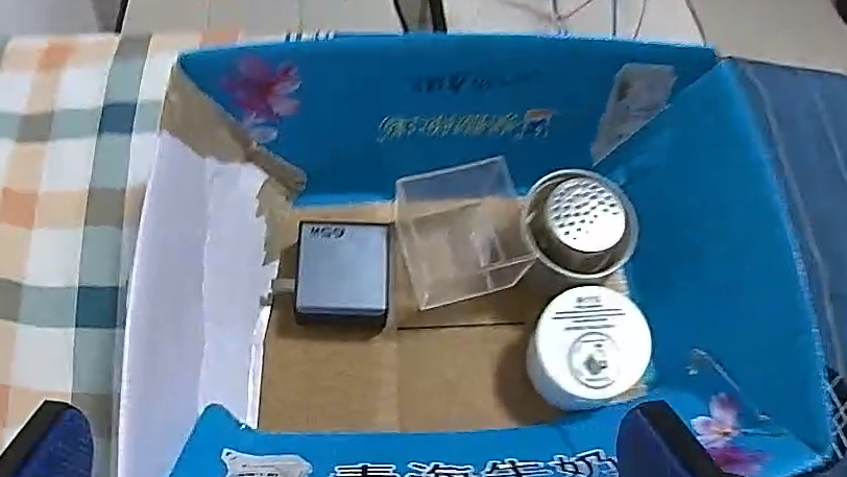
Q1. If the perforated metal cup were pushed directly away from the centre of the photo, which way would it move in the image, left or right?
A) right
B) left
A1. A)

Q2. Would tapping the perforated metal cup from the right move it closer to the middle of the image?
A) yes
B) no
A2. A)

